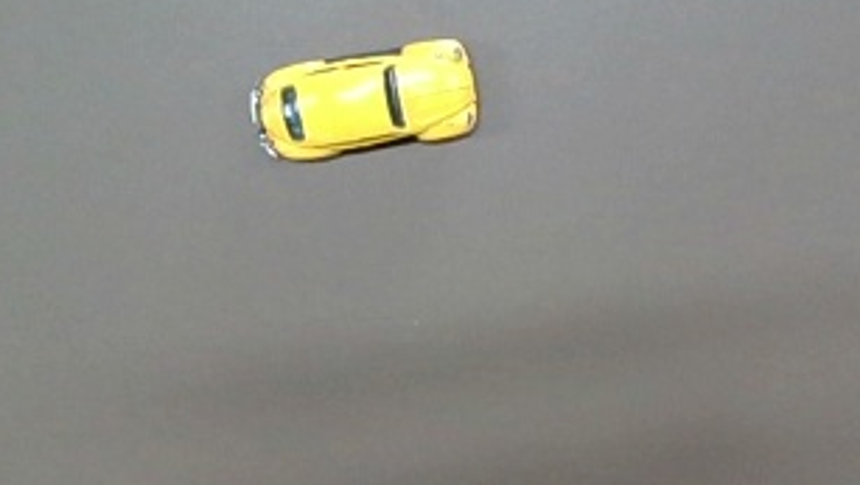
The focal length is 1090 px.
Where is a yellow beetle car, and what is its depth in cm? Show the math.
Pixel: (315, 110)
Edges: (254, 121), (475, 84)
Size in the image = sqrt((475 - 254)**2 + (121 - 84)**2) = 224 px
Physical size ~ 10.9 cm
Distance = focal length * physical size / size in the image = 1090 * 10.9 / 224 = 53.0 cm
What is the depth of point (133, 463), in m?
0.589
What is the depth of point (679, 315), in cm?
57.1
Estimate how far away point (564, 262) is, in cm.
56.4
